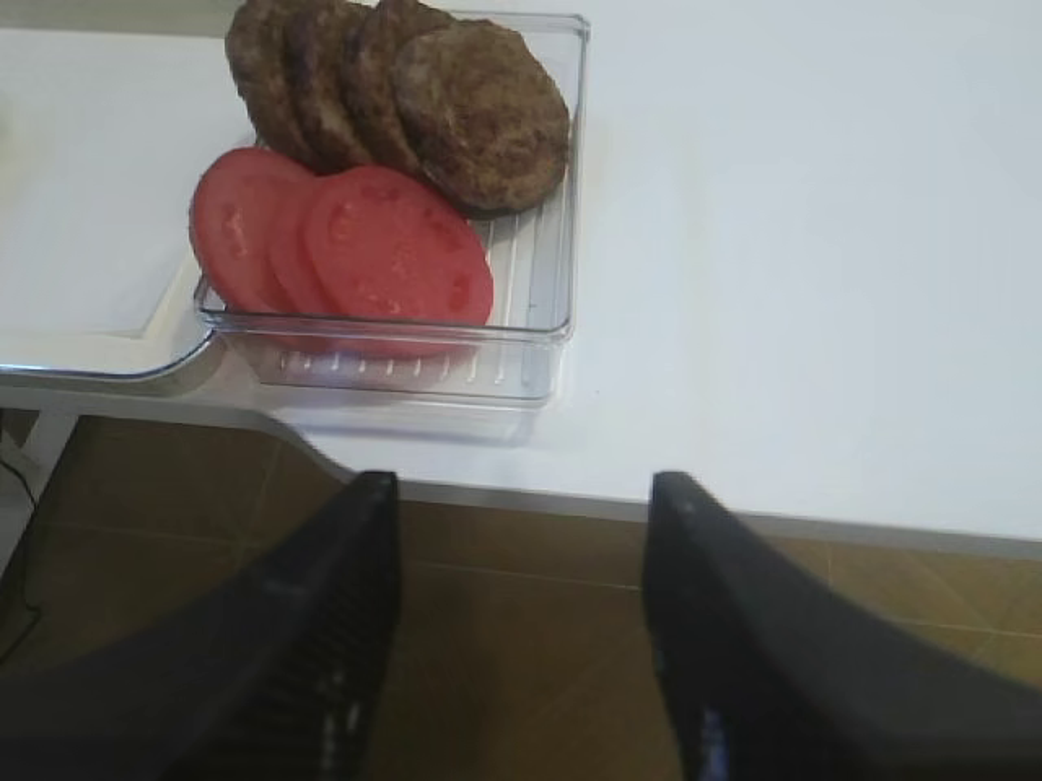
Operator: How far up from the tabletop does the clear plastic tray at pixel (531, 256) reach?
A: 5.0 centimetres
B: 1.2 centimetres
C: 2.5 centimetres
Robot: A
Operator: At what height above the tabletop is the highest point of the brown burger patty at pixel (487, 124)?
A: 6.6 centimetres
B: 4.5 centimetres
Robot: A
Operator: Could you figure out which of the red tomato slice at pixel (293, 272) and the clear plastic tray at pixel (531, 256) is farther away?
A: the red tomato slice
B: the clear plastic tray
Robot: B
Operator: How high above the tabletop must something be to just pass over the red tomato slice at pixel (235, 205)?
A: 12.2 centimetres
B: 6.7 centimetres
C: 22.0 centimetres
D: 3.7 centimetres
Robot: B
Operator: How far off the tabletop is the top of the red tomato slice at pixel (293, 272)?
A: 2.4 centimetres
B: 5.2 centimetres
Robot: B
